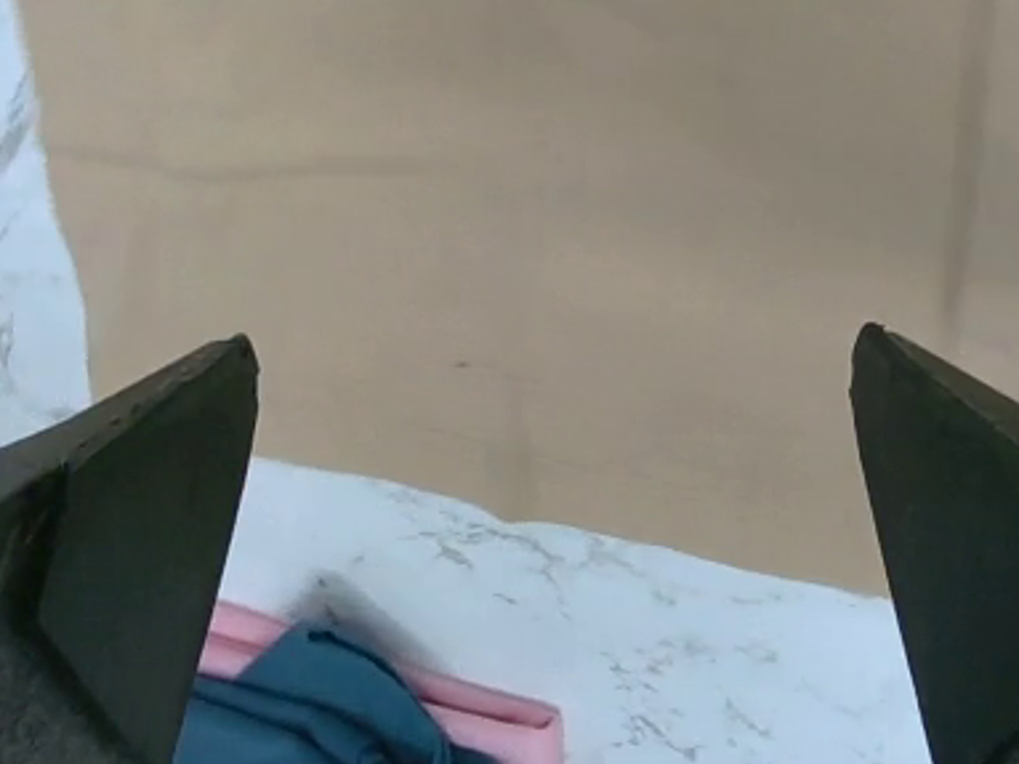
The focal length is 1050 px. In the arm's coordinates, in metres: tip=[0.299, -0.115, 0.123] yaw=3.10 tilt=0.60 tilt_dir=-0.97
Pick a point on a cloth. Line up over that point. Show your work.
Cloth: at (312, 760)
Spot straight below the gripper: (737, 130)
Offset right in the image ≈ -0.124 m
Offset up in the image ≈ -0.225 m
Image right, in the arm's axes = (cos(yaw), sin(yaw)) = (cos(3.10), sin(3.10)) = (-0.999, 0.042)
Image up, in the arm's axes = (-sin(yaw), cos(yaw)) = (-0.042, -0.999)
Move = offset right · image right + offset up · image up = -0.124 · (-0.999, 0.042) + (-0.225) · (-0.042, -0.999) = (0.133, 0.220) m
Target = tip + move = (0.299, -0.115) + (0.133, 0.220) = (0.432, 0.105) m
Distance to move = √(0.133² + 0.220²) = 0.257 m
Lined up before the move (within 0.02 m)? 0.257 ≥ 0.02, so no
